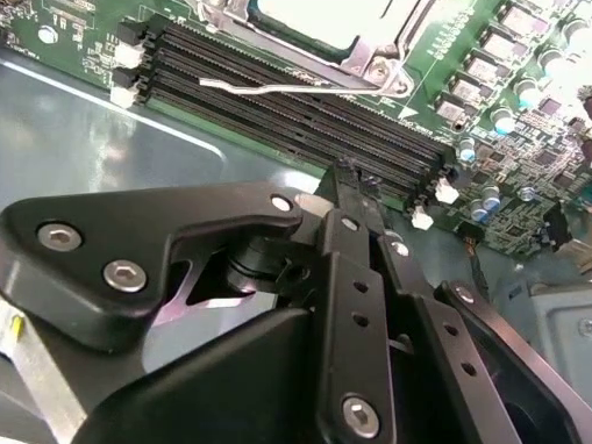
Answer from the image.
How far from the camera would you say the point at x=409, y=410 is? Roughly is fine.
about 76 millimeters
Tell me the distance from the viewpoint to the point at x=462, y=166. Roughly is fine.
about 201 millimeters
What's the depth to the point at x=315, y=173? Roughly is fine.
about 230 millimeters
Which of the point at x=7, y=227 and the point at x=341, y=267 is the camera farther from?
the point at x=341, y=267
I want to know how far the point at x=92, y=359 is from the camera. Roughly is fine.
about 69 millimeters
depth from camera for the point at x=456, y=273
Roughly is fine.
about 230 millimeters
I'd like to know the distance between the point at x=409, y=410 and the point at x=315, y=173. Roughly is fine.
about 164 millimeters
